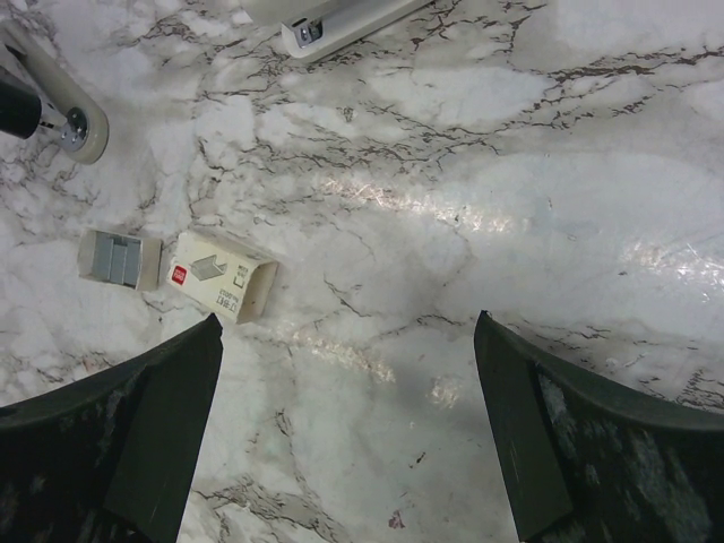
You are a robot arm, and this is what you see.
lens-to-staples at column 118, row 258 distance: 0.255 m
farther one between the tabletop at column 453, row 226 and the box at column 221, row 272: the box
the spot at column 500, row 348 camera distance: 0.123 m
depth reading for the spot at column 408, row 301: 0.191 m
